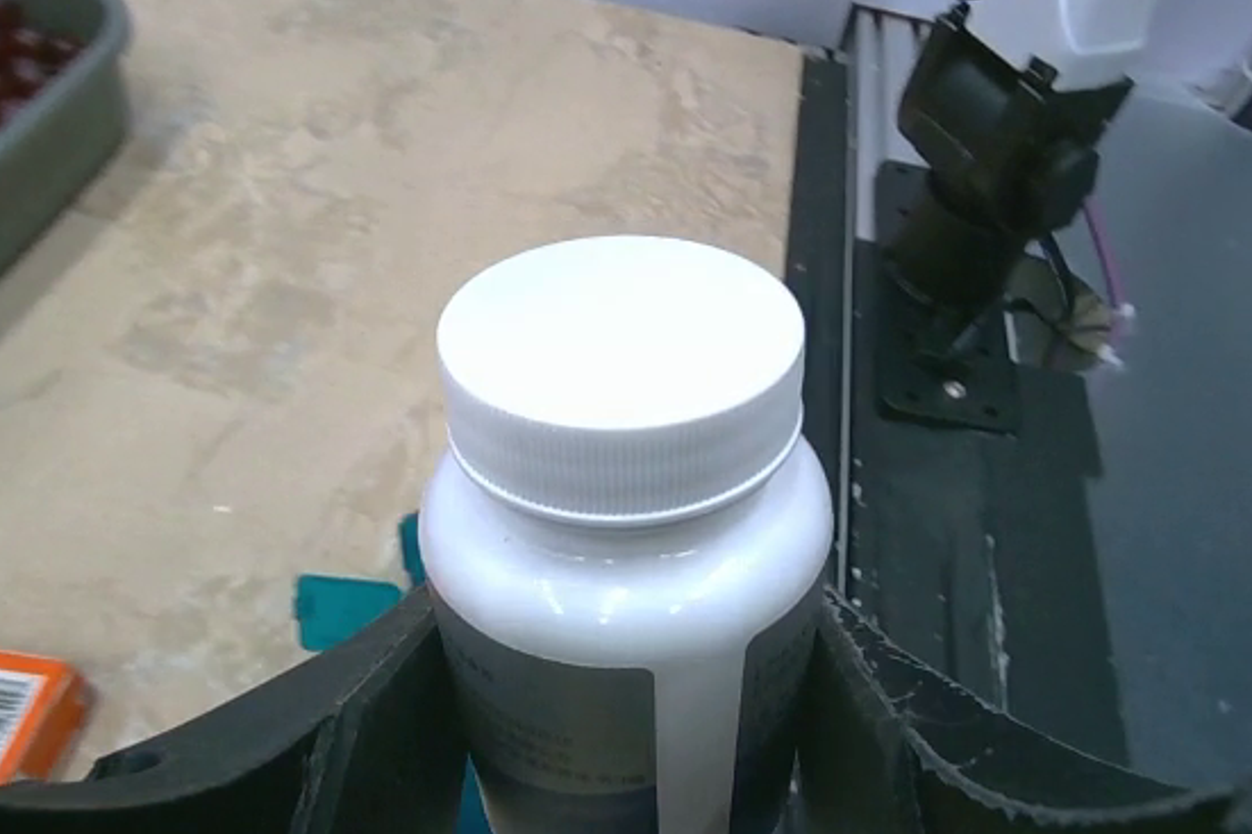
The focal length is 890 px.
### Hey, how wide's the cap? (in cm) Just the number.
3.5

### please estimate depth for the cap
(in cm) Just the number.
8.7

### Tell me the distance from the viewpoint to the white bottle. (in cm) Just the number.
8.6

